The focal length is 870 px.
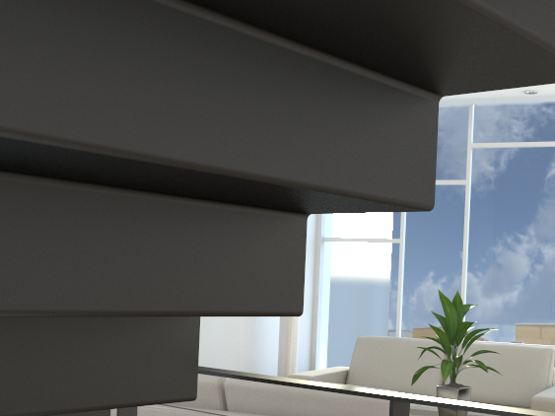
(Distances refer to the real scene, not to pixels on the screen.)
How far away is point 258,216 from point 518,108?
19.7ft

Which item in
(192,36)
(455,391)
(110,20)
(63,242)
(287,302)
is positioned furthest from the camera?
(455,391)

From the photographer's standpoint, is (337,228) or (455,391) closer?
(455,391)

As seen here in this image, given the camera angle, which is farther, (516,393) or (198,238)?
(516,393)

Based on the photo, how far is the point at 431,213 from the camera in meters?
7.21

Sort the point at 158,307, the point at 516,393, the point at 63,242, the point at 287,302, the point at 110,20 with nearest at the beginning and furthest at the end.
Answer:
the point at 110,20 → the point at 63,242 → the point at 158,307 → the point at 287,302 → the point at 516,393

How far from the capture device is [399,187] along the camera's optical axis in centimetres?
120

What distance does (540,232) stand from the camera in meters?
6.79

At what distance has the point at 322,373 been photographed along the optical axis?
206 inches

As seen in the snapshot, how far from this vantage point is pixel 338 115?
3.61 ft

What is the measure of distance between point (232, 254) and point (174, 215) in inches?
4.8

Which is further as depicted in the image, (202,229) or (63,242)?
(202,229)

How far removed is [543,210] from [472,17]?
6.20 m

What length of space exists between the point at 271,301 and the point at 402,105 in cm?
37

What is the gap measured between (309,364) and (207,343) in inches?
67.2

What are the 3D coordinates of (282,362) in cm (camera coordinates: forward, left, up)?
(652, -4, -116)

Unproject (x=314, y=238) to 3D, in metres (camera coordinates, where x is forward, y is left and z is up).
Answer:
(7.58, -0.33, -0.26)

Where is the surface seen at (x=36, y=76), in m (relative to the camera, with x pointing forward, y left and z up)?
(0.79, 0.21, 0.11)

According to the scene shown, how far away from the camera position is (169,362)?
1520mm

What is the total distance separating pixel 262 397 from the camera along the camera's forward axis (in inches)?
111

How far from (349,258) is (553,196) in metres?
1.79

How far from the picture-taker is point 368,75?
1147 millimetres

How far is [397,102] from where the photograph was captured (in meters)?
1.20
